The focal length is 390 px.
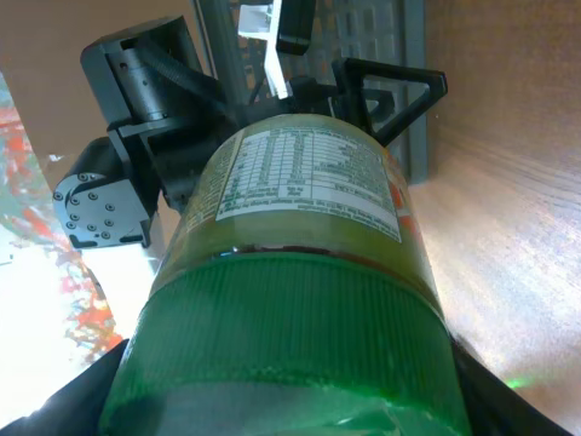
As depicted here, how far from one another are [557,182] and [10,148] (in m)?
1.35

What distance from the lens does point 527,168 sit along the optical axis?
1.195ft

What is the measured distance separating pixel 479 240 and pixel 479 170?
0.296ft

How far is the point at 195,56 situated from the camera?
26.5 centimetres

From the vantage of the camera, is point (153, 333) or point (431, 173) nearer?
point (153, 333)

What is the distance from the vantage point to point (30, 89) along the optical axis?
0.62 m

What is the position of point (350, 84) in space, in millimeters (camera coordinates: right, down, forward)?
(36, -82, 240)

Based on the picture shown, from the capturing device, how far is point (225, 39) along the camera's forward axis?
47.7cm

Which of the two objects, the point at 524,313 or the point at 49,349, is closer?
the point at 524,313

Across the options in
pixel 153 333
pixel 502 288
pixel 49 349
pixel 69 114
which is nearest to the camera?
pixel 153 333

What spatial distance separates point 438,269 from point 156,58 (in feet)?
1.80

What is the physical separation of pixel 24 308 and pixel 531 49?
161.4 centimetres

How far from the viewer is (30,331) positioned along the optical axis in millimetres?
1407

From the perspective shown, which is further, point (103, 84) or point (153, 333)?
point (103, 84)

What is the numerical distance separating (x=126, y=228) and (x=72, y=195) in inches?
1.66

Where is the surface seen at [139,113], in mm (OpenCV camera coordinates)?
(-99, -68, 253)

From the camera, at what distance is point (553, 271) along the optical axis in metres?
0.36

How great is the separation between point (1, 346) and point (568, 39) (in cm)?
180.3

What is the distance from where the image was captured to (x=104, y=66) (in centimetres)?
23.7

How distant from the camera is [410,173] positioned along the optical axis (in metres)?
0.60

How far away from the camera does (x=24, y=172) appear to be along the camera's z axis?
3.867ft

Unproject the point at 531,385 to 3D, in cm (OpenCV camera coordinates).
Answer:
(26.5, 18.4, 43.6)

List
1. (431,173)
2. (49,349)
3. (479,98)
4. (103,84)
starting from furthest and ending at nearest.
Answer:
1. (49,349)
2. (431,173)
3. (479,98)
4. (103,84)
